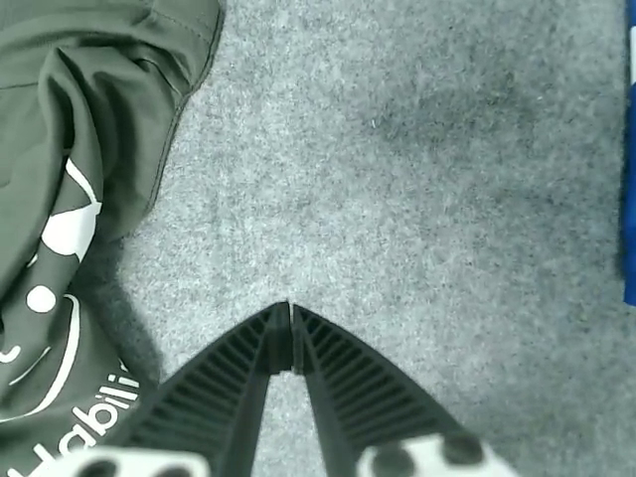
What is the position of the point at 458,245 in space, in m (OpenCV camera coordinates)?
(0.068, 0.003, 0.215)

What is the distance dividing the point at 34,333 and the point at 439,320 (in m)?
0.176

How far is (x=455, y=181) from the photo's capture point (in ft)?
0.684

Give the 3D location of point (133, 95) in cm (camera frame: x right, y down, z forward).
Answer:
(-7.7, -6.0, 18.9)

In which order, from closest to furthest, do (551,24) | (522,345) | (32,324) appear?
(32,324) → (551,24) → (522,345)

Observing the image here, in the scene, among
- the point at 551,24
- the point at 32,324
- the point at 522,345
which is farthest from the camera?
the point at 522,345

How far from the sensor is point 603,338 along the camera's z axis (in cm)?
22.2

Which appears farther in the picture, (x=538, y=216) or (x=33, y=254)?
(x=538, y=216)

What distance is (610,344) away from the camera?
22.2cm

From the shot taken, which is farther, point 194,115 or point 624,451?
point 624,451

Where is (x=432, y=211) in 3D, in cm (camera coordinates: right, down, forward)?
(5.5, -1.3, 21.2)

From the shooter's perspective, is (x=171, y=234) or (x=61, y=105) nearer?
(x=61, y=105)

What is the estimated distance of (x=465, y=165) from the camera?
207mm

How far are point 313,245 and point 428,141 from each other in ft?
0.237

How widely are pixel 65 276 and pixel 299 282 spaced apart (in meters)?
0.101

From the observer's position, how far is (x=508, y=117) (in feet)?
0.662

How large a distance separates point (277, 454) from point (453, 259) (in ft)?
0.452

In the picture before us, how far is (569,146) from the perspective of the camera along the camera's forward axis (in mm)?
203

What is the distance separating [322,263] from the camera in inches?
8.62

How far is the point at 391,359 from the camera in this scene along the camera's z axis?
228 millimetres

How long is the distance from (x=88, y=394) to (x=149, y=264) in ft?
0.208

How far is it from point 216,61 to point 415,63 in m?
0.089

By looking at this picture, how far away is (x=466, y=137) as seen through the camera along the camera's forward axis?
0.204 metres
